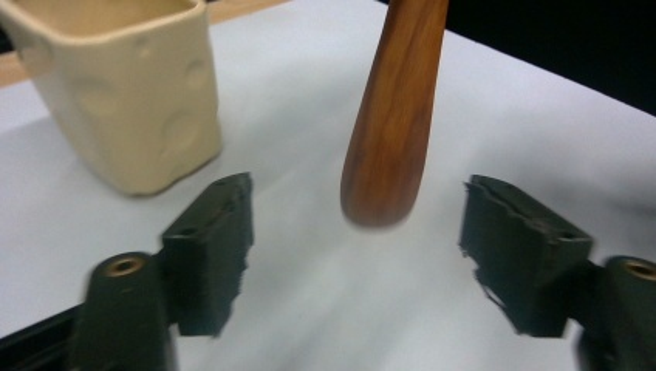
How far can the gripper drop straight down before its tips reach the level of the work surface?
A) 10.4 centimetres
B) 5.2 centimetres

A

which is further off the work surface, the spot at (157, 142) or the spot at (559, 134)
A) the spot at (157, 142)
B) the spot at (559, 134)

A

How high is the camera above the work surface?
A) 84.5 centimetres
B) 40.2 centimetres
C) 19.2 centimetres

C

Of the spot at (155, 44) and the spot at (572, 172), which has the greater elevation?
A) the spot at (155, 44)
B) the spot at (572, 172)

A

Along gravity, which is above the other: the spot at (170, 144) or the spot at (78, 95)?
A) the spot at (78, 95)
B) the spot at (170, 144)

A

